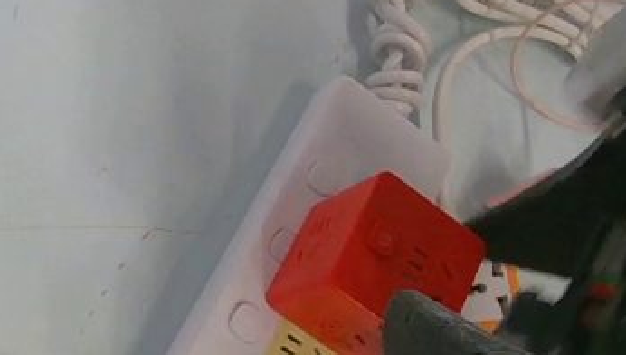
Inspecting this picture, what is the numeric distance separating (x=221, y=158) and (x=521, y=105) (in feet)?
0.687

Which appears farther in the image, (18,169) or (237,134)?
(237,134)

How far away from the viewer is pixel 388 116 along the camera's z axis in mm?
423

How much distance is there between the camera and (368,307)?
1.025 feet

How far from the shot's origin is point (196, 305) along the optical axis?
0.358 meters

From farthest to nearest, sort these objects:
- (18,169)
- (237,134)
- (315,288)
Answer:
(237,134) > (18,169) > (315,288)

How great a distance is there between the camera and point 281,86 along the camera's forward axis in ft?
1.421

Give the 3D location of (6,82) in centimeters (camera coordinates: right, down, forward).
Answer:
(-14.7, -4.6, 35.7)

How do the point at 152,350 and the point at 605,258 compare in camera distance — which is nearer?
the point at 605,258

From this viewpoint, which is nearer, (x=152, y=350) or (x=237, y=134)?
(x=152, y=350)

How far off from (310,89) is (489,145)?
12.1 cm

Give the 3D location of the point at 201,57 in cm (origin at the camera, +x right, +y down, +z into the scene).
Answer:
(-6.0, -6.4, 41.3)

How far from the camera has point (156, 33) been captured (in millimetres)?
404

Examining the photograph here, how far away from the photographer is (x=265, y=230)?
1.207 ft

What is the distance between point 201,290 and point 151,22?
0.143 metres

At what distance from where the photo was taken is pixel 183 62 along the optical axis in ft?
1.337

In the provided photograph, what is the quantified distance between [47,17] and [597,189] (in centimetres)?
26.0

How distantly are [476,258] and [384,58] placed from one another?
0.158m

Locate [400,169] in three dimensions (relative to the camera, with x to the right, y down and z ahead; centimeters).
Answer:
(4.3, -0.4, 41.7)

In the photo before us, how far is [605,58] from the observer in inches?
9.51

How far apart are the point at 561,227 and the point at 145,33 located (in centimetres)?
21.9

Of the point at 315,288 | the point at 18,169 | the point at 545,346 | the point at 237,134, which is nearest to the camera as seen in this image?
the point at 545,346

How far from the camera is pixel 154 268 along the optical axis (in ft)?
1.205
